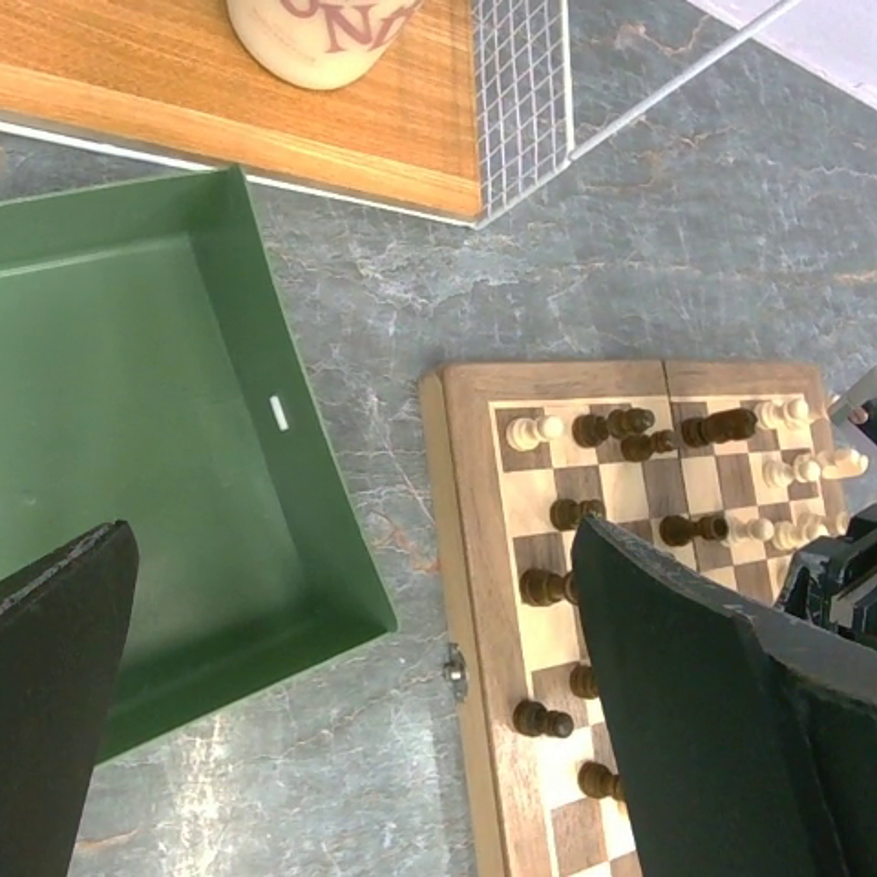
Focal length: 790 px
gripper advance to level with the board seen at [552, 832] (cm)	0.8
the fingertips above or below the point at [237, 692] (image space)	above
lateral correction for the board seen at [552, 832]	right
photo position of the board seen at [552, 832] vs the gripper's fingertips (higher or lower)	lower
